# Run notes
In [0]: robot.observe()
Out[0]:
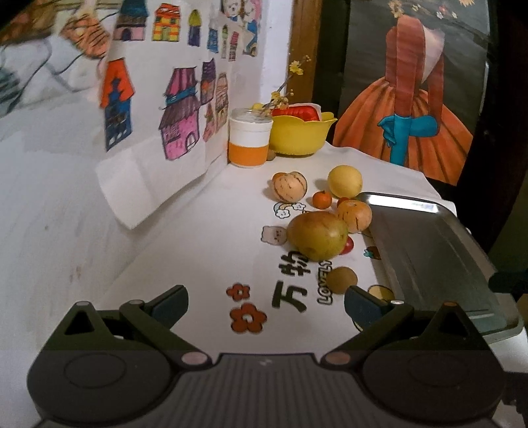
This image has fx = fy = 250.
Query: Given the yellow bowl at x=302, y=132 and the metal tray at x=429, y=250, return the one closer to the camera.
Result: metal tray
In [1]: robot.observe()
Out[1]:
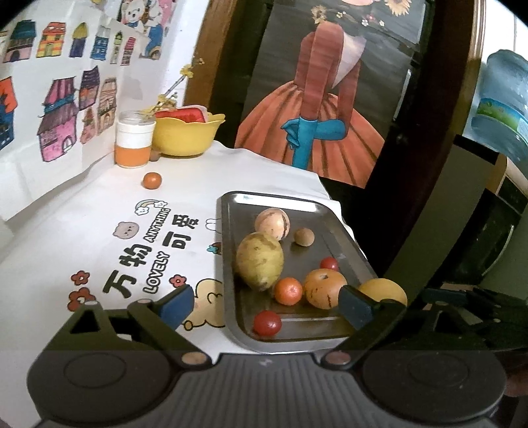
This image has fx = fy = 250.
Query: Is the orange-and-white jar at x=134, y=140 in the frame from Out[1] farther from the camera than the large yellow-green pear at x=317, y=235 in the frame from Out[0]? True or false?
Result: true
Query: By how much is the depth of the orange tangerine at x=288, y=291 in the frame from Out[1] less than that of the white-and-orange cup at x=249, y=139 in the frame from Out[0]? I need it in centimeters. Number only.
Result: 18.5
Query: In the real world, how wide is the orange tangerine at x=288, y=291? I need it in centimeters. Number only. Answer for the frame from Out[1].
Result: 3.0
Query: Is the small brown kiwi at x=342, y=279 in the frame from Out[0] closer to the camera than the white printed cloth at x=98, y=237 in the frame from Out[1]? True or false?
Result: true
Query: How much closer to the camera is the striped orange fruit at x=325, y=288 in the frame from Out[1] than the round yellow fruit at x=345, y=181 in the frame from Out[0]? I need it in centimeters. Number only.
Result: 13.1
